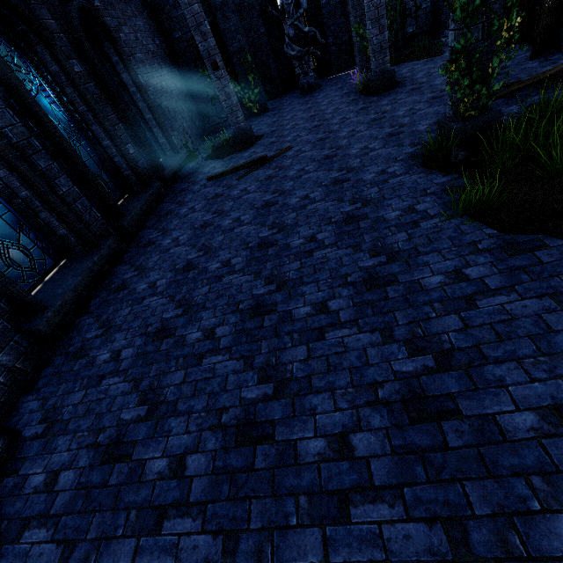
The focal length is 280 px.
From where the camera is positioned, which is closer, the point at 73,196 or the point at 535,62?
the point at 73,196

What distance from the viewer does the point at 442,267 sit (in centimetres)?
318

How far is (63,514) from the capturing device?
2592mm

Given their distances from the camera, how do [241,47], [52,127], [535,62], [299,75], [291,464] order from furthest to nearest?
[299,75]
[241,47]
[535,62]
[52,127]
[291,464]

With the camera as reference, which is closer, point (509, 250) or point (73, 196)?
point (509, 250)

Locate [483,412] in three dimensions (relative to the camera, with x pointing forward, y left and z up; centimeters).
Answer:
(208, -149, -97)

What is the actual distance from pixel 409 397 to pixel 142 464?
8.30ft

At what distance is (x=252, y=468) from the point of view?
2332 mm

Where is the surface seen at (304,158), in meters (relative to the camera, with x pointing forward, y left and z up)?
(7.23, -0.60, 3.15)

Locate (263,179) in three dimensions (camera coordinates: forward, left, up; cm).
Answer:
(713, 46, 257)

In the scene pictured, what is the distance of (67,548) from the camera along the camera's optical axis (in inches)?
93.2

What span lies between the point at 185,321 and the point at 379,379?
2.75 m

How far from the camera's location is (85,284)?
5.06m

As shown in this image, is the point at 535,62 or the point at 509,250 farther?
the point at 535,62

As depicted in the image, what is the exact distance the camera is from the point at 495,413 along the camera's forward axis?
6.72 ft

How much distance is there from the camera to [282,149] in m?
8.31

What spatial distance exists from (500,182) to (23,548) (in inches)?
259

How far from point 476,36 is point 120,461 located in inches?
267

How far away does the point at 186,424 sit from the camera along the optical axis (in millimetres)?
2834

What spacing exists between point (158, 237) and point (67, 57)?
4522 millimetres

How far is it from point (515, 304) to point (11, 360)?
6.20 m

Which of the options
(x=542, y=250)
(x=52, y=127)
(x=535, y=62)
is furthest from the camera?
(x=535, y=62)

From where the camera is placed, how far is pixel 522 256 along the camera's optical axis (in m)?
2.93
